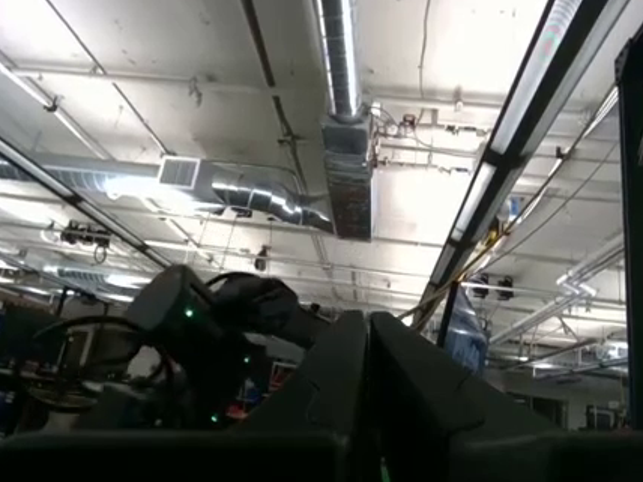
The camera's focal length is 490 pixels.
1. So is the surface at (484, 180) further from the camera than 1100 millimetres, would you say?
Yes.
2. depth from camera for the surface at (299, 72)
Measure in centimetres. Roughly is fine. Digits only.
212
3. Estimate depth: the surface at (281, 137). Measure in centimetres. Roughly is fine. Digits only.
257
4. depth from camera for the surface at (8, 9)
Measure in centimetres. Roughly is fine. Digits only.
213
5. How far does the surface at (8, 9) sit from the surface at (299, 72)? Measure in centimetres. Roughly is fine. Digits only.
131
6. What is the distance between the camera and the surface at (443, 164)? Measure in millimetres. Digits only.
2297
